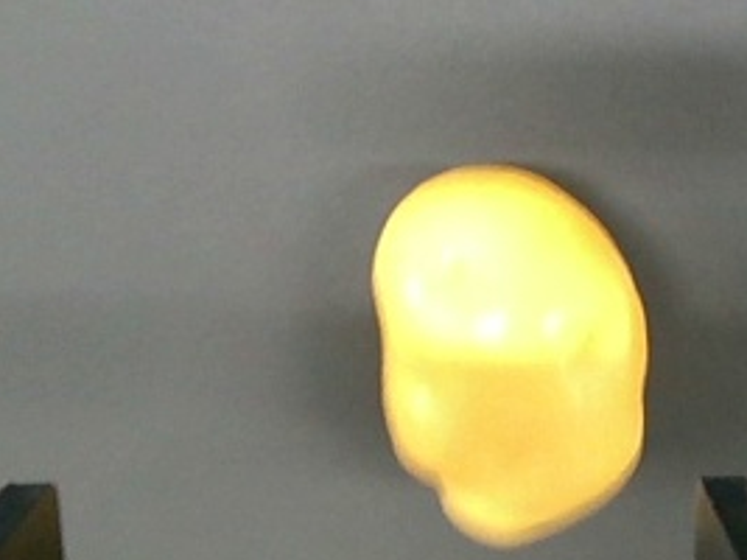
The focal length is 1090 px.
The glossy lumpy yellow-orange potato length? It comes to about 9.3 cm.
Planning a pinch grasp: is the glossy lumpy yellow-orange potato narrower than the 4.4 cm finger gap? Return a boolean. false
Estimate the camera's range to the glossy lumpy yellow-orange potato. Depth: 24.7 cm.
